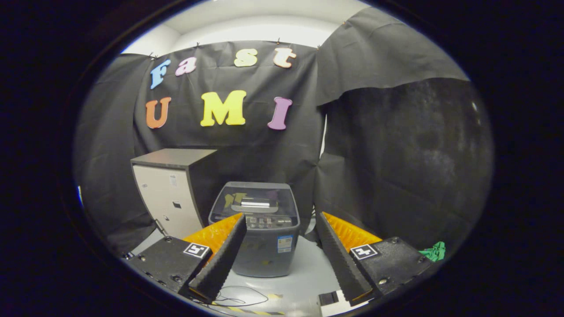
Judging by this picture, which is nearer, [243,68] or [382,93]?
[382,93]

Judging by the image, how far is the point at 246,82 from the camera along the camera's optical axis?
0.962 metres

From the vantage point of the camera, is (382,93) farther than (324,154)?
No

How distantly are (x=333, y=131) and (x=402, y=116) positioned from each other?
2.117 ft

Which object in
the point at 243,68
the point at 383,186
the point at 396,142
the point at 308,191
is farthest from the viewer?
the point at 308,191

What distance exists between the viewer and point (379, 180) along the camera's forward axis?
0.631 metres

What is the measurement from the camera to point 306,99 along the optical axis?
110.9cm

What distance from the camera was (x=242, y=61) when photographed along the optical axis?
2.901 feet

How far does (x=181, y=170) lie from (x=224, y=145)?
0.678m

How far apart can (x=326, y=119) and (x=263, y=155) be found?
0.650m

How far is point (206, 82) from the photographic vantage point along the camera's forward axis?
2.894 ft

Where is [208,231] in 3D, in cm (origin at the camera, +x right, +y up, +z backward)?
(-6.8, -6.8, -10.1)

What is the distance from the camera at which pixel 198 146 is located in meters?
1.035

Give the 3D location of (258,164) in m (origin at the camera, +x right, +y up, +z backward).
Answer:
(-0.223, -0.005, -1.189)

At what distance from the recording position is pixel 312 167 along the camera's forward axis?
4.133ft

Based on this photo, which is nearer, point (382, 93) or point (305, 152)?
point (382, 93)

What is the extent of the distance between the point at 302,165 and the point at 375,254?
1.191 meters

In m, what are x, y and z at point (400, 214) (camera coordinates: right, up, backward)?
(0.537, -0.269, -0.478)

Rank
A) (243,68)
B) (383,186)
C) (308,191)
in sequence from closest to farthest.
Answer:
(383,186)
(243,68)
(308,191)

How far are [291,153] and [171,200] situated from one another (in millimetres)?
973

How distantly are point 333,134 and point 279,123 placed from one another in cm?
45.3

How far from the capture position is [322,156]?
1.214 meters

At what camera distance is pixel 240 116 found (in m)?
1.042
